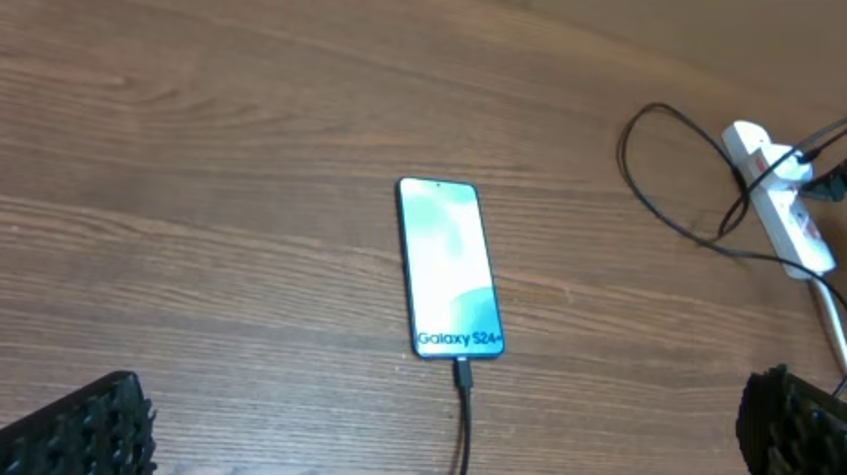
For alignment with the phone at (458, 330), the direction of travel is right.
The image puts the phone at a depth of 455mm.
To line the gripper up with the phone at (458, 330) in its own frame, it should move 19mm to the right and 221mm down.
